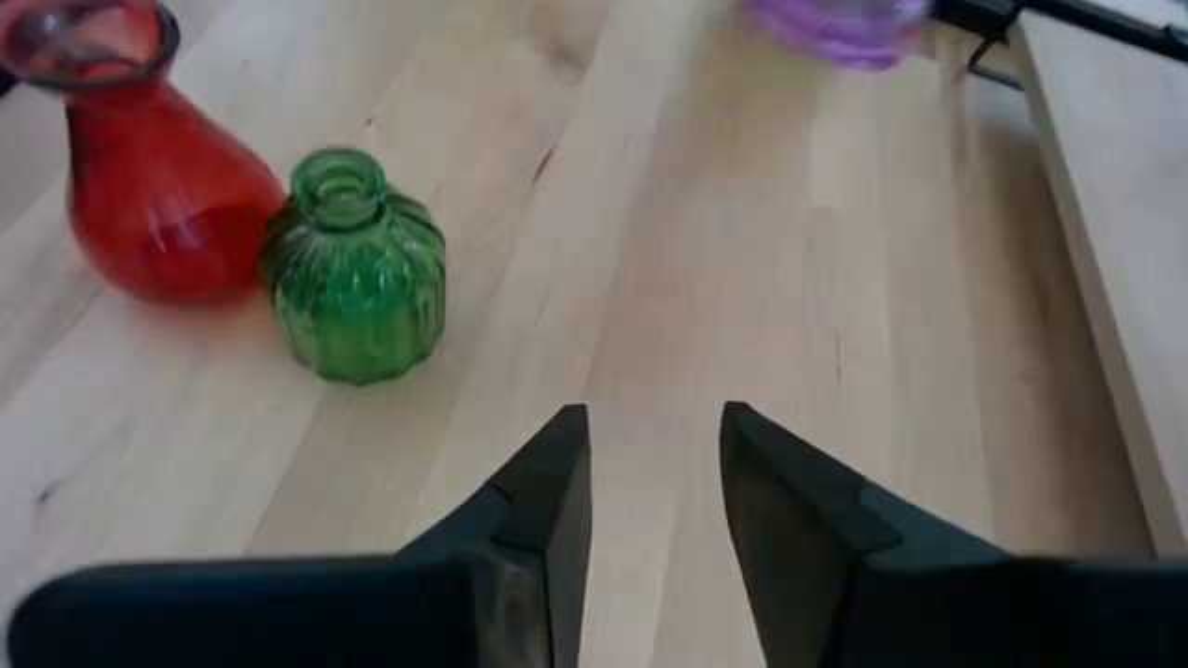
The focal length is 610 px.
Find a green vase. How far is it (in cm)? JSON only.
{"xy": [353, 258], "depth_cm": 19.4}
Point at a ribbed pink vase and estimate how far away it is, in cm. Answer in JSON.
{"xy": [851, 30], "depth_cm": 20.6}
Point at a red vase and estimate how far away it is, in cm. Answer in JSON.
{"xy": [175, 193], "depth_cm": 20.1}
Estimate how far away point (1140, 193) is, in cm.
33.6
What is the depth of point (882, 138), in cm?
38.1
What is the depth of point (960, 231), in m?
0.35
